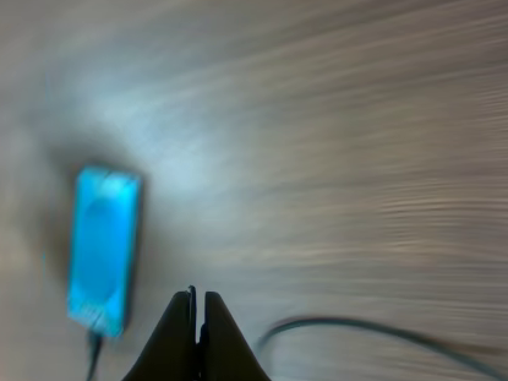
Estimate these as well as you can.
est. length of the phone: 5.9 in
